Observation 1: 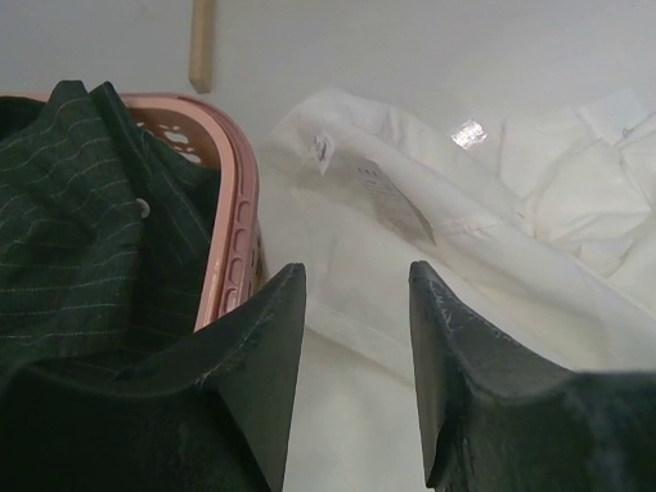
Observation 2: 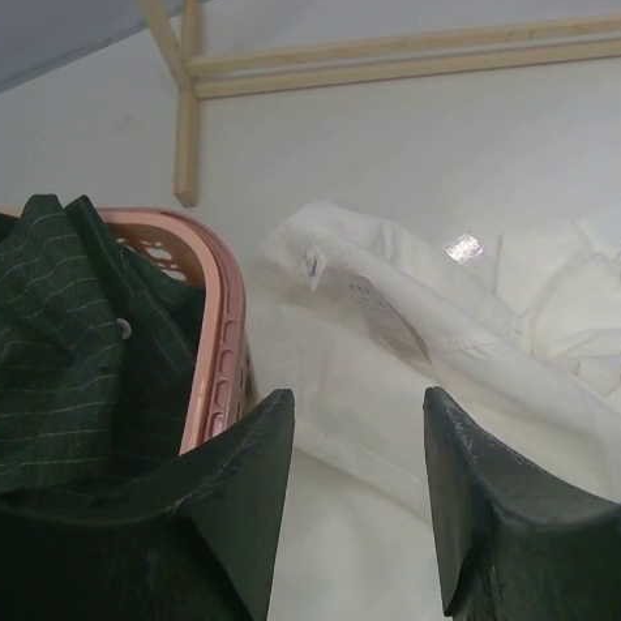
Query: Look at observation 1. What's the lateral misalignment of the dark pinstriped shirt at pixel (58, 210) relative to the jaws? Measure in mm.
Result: 153 left
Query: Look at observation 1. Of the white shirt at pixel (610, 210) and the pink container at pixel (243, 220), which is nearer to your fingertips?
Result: pink container
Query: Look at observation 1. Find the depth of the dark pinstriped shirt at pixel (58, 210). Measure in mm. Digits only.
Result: 245
